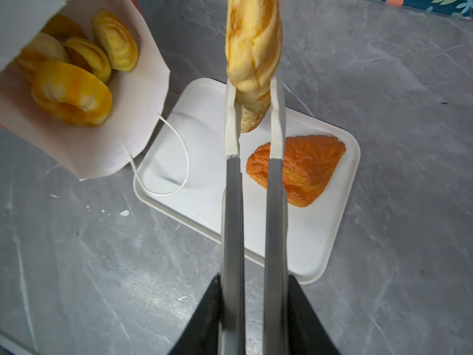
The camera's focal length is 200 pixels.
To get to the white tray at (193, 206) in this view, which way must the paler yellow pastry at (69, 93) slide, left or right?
Right.
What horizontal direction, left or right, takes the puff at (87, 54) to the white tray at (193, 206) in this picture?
Right.
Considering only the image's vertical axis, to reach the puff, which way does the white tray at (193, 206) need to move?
Up.
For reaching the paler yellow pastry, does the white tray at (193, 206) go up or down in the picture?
Up.
